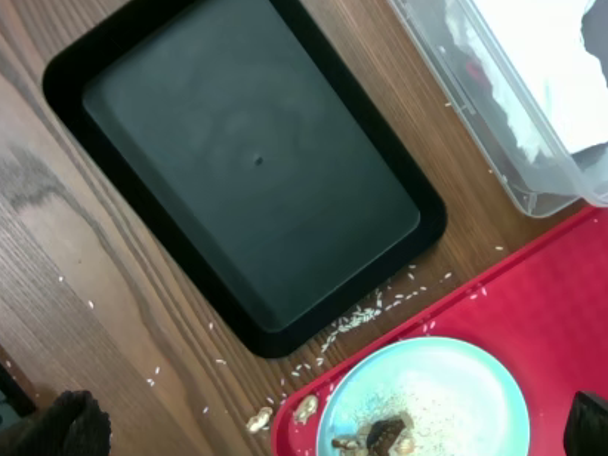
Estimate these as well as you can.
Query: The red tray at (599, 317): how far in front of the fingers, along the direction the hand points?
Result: approximately 11.5 in
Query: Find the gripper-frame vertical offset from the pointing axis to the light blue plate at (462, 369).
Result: down 8.3 in
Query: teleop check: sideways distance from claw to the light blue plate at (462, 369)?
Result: right 4.4 in
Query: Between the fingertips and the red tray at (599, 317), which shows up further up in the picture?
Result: the red tray at (599, 317)
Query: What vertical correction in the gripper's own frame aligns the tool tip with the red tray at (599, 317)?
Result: down 6.9 in
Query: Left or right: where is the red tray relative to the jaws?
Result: right
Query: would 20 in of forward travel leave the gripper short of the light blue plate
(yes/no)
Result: no
